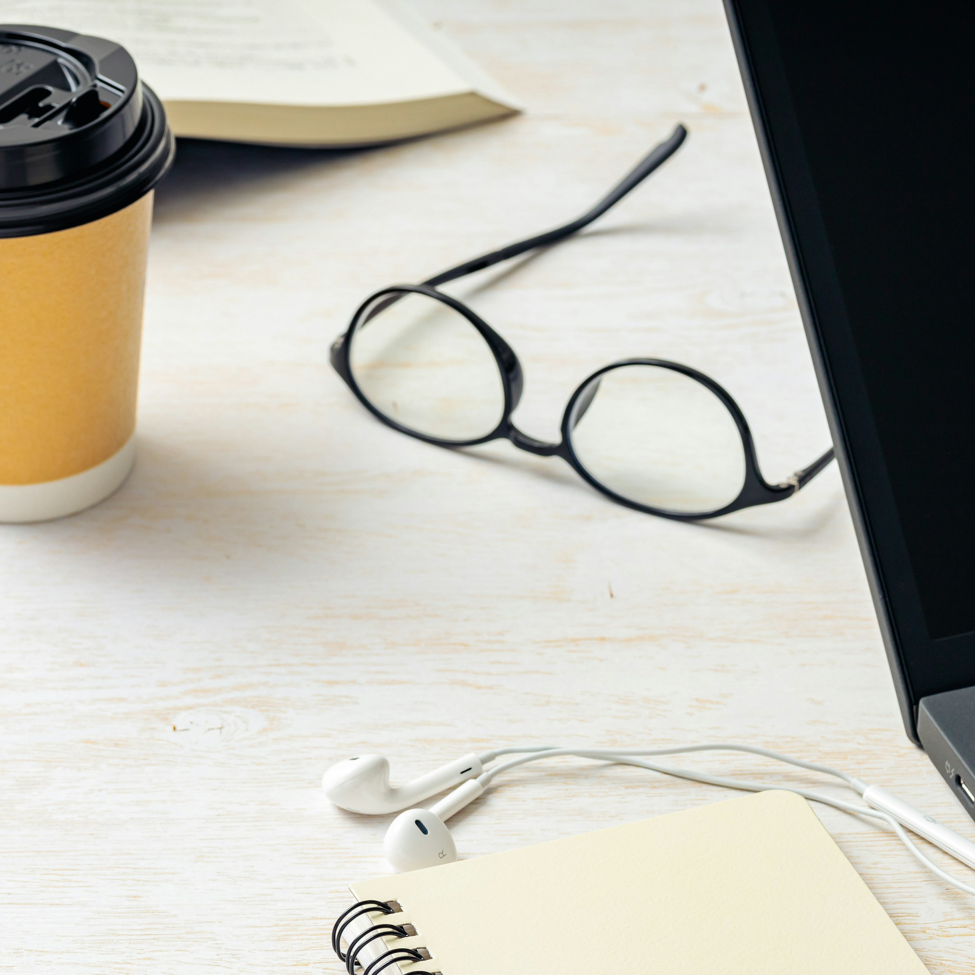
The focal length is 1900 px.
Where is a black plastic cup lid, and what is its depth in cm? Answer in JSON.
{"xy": [0, 133], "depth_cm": 43.0}
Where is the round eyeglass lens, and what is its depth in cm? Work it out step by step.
Pixel: (658, 440)
Edges: (578, 399), (744, 483)
Span in the image = sqrt((744 - 578)^2 + (483 - 399)^2) = 186 px
Actual span ≈ 5.2 cm
Distance from the camera = focal length * actual span / span in the image = 1900 * 5.2 / 186 = 53.1 cm
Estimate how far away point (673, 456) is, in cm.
52.7
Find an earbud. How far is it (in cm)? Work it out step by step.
Pixel: (379, 790)
Edges: (320, 787), (481, 772)
Span in the image = sqrt((481 - 320)^2 + (787 - 772)^2) = 162 px
Actual span ≈ 3.6 cm
Distance from the camera = focal length * actual span / span in the image = 1900 * 3.6 / 162 = 42.2 cm
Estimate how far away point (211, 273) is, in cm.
59.1
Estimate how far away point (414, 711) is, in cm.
45.4
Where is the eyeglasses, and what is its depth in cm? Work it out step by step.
Pixel: (603, 420)
Edges: (352, 319), (804, 481)
Span in the image = sqrt((804 - 352)^2 + (481 - 319)^2) = 480 px
Actual span ≈ 13.6 cm
Distance from the camera = focal length * actual span / span in the image = 1900 * 13.6 / 480 = 53.8 cm
